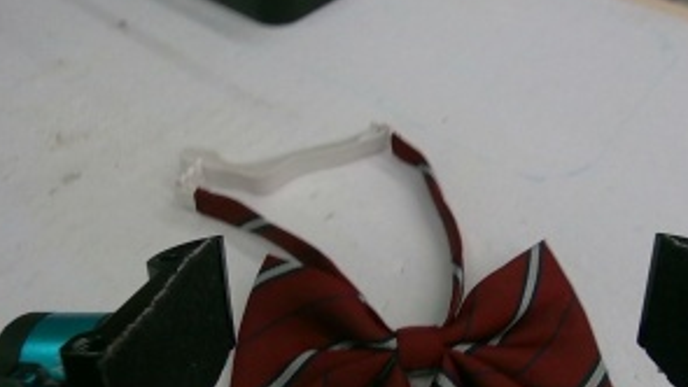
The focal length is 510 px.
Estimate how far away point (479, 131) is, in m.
0.264
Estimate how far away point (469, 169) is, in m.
0.247
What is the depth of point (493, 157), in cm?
25.3
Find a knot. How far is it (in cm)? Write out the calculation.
Position in the image: (420, 350)
Edge pixels: (397, 349), (444, 349)
Apparent size = 444 − 397 = 47 px
Actual size ≈ 1.6 cm
Distance = focal length × actual size / apparent size = 510 × 1.6 / 47 = 17.4 cm
